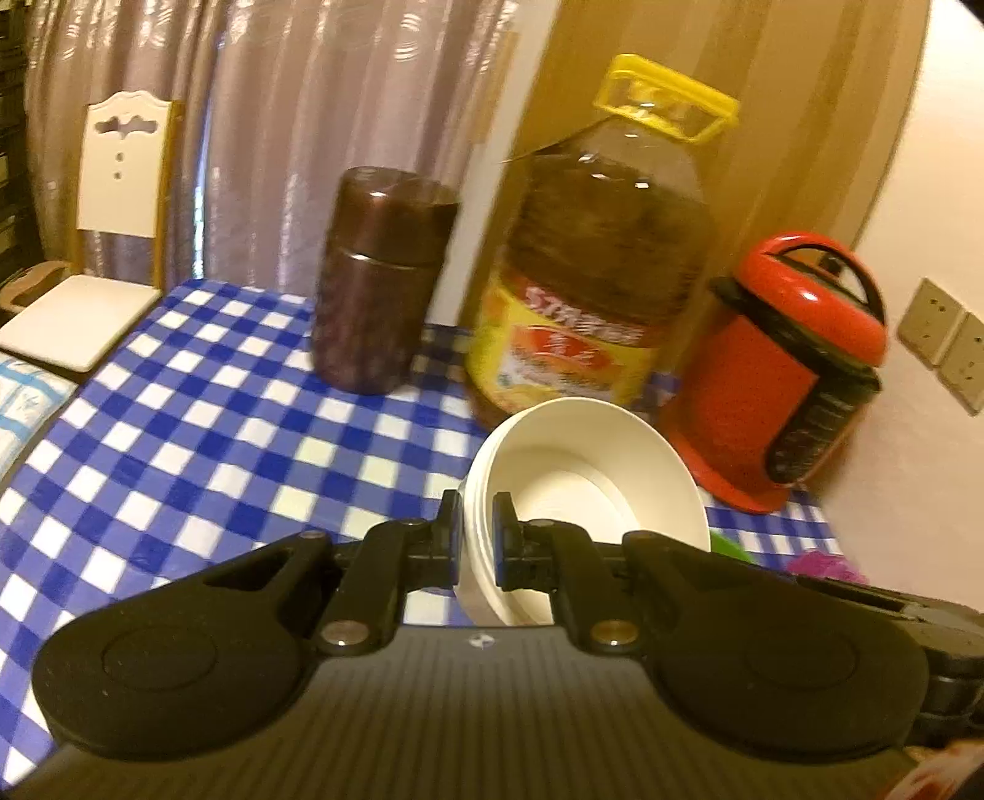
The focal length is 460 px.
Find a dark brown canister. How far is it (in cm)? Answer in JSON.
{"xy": [382, 290], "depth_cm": 37.8}
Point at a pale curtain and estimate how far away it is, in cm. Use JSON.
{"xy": [345, 93], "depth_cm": 106.1}
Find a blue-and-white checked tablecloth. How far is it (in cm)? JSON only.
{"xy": [203, 444], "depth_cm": 32.3}
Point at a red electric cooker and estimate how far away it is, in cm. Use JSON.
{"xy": [794, 376], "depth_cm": 35.2}
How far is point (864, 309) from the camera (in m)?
0.336
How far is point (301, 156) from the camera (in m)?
1.153
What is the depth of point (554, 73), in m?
0.378
